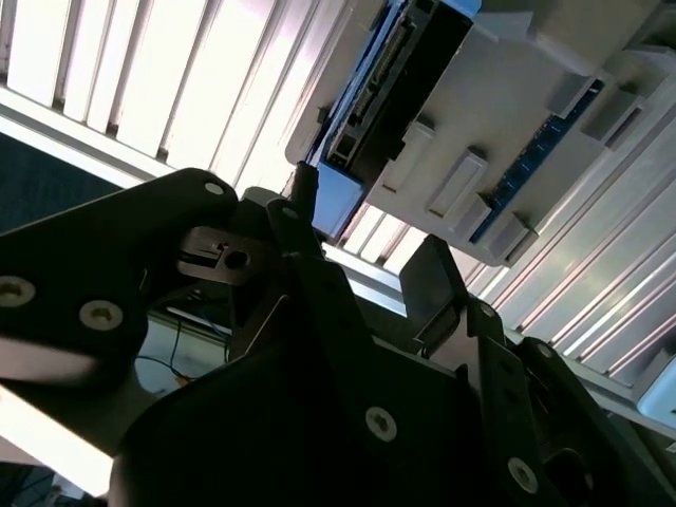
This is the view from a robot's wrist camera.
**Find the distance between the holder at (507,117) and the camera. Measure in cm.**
about 29.5 cm

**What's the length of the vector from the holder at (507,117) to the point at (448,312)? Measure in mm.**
about 222 mm

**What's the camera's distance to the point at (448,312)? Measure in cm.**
about 12.5 cm

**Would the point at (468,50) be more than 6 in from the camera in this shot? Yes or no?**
yes

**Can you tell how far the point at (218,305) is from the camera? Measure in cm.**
about 129.0 cm

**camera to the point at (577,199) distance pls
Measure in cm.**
about 33.1 cm

